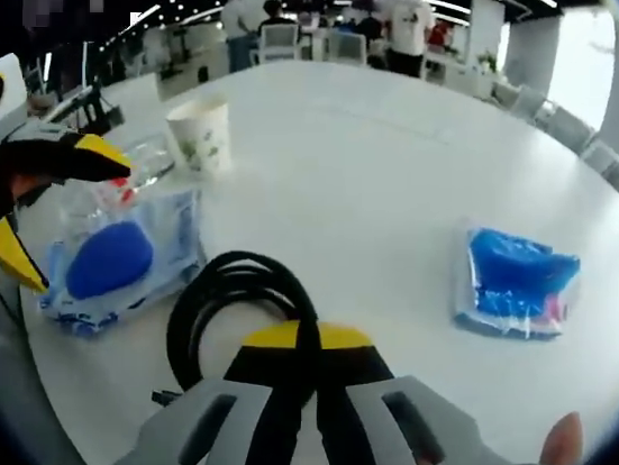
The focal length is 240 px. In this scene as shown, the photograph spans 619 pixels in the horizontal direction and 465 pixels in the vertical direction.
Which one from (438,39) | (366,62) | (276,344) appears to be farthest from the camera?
(438,39)

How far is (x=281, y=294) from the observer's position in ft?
0.502

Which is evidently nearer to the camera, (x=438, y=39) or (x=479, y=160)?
(x=479, y=160)

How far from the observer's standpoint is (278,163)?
267mm

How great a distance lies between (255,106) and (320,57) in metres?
3.353

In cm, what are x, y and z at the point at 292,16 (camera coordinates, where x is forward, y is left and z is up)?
(227.7, 22.1, 297.7)

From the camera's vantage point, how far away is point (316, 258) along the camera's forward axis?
0.587 feet

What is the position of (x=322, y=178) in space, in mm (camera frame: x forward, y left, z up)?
(247, -14, 57)

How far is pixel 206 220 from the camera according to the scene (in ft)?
0.675

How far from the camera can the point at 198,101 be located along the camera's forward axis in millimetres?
229

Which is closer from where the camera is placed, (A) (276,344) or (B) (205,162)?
(A) (276,344)

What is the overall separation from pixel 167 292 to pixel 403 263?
0.567 ft

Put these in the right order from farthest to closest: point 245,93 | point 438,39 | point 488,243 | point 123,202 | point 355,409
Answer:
point 438,39, point 245,93, point 123,202, point 488,243, point 355,409

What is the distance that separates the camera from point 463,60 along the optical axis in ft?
10.529

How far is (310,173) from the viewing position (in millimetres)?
253

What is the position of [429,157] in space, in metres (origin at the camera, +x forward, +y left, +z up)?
(0.285, -0.165, 0.100)

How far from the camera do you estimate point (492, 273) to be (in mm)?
139

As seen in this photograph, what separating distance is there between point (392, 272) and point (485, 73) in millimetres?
3168

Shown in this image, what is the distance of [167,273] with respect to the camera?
0.445 ft

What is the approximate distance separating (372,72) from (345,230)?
814mm

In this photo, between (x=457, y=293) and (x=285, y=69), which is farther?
(x=285, y=69)

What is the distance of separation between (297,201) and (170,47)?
18.442ft

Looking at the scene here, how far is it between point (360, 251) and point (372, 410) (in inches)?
5.54
